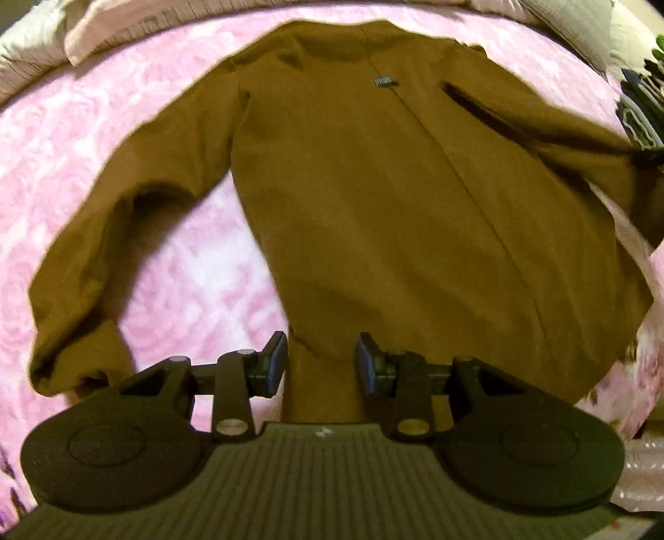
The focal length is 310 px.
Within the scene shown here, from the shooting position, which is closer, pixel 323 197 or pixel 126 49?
pixel 323 197

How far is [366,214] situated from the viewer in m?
0.25

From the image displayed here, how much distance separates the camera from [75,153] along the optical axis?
0.27m

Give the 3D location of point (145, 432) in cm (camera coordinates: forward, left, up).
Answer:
(5.2, 3.9, -3.7)

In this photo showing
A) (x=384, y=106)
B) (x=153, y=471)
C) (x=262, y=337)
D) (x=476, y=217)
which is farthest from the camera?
(x=384, y=106)

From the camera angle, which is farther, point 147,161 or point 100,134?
point 100,134

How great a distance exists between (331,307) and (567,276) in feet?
0.80

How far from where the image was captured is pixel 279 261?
223 millimetres

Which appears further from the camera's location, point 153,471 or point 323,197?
point 323,197

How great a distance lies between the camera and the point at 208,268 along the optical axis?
22.8 cm

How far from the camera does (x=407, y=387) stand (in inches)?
3.17

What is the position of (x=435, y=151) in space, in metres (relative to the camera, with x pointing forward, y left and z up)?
(0.285, -0.113, 0.115)

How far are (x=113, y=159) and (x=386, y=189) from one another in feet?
0.84

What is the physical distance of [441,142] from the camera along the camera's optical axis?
290 mm

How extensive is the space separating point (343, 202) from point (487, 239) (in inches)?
5.27

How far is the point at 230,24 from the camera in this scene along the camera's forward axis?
14.80 inches

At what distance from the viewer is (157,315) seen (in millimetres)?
211

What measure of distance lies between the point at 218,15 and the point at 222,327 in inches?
20.65

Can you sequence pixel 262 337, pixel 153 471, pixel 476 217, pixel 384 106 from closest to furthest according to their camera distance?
pixel 153 471 → pixel 262 337 → pixel 476 217 → pixel 384 106

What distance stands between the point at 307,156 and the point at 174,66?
0.28 m

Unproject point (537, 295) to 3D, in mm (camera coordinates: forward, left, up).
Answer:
(232, -194, -28)

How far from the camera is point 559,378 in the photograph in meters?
0.20

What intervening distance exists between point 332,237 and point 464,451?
0.19 m
